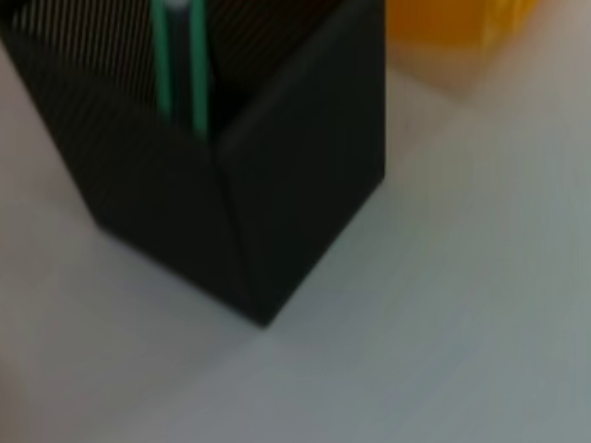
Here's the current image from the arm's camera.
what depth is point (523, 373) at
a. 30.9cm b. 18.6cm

a

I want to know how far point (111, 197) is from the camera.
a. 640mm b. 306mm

b

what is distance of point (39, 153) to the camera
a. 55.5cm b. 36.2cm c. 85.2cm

b

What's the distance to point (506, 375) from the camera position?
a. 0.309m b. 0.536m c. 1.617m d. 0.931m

a

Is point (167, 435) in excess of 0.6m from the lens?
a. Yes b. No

b

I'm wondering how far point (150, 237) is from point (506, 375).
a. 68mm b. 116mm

b

